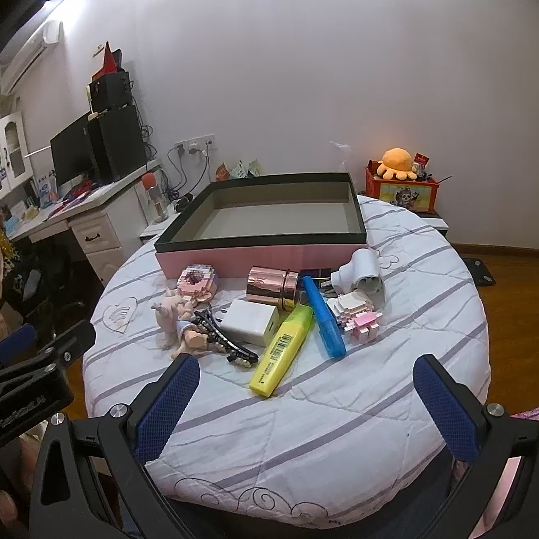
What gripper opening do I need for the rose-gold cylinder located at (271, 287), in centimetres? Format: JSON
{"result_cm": 5.2}
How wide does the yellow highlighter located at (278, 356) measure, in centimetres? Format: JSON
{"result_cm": 2.6}
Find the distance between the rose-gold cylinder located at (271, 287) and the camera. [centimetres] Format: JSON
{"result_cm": 26.1}
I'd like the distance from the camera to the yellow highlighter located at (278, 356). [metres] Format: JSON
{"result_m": 0.224}
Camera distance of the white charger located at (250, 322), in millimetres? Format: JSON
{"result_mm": 248}
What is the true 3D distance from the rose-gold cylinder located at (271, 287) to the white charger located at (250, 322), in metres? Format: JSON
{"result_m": 0.042}
